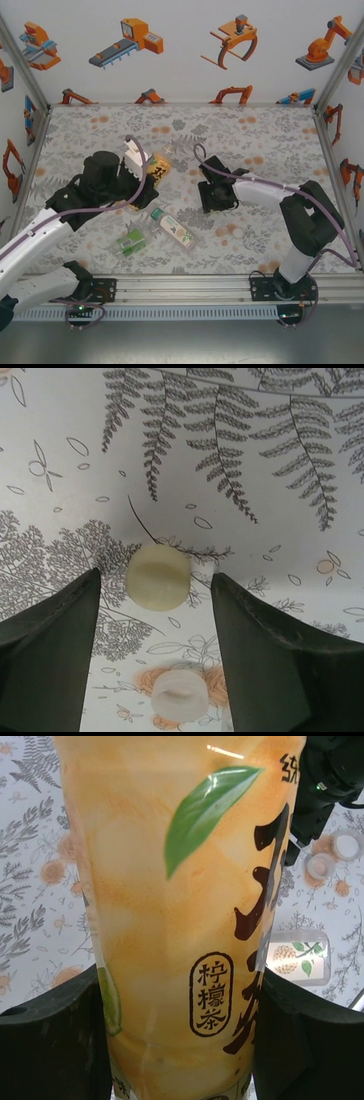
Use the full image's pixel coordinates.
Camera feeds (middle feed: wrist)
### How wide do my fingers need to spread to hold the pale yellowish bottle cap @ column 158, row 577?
The width across the pale yellowish bottle cap @ column 158, row 577 works out to 2.9 centimeters.

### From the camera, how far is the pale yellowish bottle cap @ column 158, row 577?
From the viewpoint of this photo, the pale yellowish bottle cap @ column 158, row 577 is 13.8 centimeters away.

